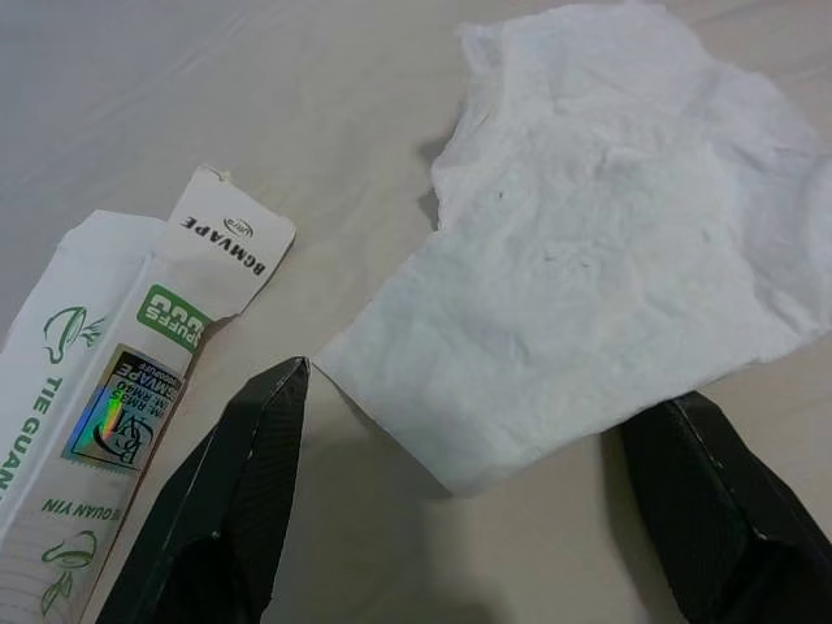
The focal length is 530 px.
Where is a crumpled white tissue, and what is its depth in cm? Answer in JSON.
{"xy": [611, 248], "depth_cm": 10.7}
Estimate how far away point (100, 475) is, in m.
0.11
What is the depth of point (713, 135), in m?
0.12
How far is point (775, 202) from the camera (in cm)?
10.7
